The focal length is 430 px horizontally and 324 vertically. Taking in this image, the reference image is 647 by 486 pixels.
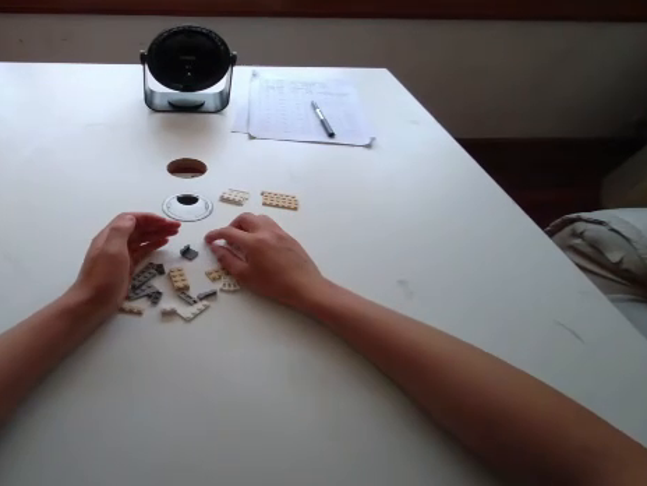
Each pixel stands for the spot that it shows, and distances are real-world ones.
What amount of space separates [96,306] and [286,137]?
0.49 m

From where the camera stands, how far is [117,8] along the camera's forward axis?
1.11 metres

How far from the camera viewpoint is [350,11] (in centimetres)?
135.7

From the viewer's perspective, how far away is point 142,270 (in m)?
0.47

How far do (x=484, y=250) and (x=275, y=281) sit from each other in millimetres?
301

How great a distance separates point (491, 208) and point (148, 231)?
47.5 centimetres

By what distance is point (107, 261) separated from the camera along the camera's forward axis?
37.3cm

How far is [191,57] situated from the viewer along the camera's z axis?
0.63 meters

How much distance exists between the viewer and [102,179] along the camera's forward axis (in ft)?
1.82

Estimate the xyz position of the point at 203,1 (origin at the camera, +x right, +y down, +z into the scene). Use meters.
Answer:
(-0.339, -0.976, 1.160)

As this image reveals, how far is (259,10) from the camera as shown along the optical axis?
4.142ft

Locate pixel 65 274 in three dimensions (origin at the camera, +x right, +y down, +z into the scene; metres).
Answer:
(-0.292, 0.056, 0.458)

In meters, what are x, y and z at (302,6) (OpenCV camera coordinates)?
(-0.045, -0.981, 1.279)

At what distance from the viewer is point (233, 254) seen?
485 millimetres

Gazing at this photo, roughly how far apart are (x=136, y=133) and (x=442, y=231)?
49.6 cm

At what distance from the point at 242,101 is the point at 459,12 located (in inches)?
44.47

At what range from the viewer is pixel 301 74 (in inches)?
35.15
